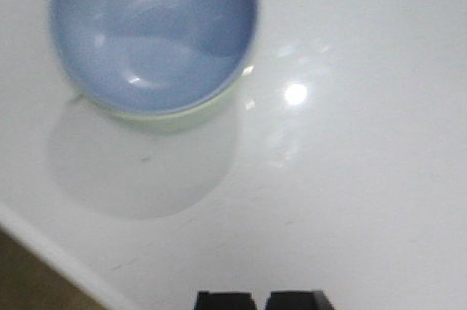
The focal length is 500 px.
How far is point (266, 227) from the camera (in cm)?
35.3
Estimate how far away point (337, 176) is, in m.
0.369
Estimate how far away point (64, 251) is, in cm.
34.2
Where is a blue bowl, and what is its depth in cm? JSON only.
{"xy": [153, 32], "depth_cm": 39.7}
